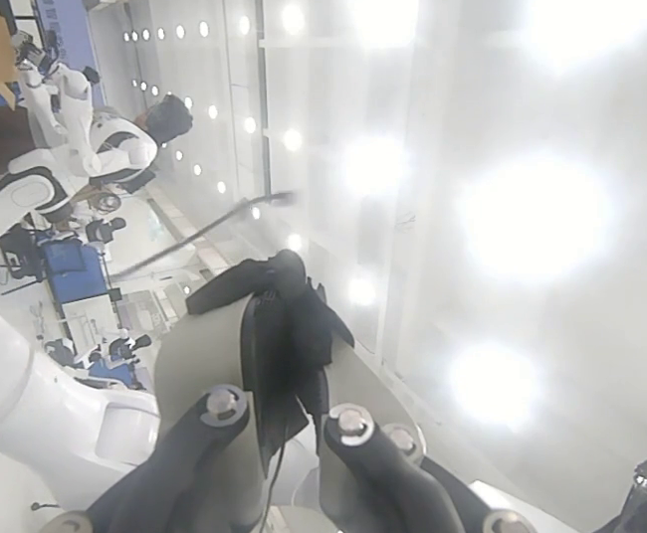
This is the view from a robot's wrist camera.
Of the two, the spot at pixel (194, 203) and the spot at pixel (73, 163), which one is farther back?
Answer: The spot at pixel (194, 203).
Am I right that the spot at pixel (119, 36) is closer to the camera than the spot at pixel (370, 28), or not? True or false?
Answer: False.
Can you tell how far the spot at pixel (422, 261) is from the camera?
Answer: ~4.47 m.
How far is the spot at pixel (552, 407) from me, looking through this camera?
Answer: ~3.73 m.
Say the depth of the spot at pixel (23, 246).
Answer: ~4.03 m.
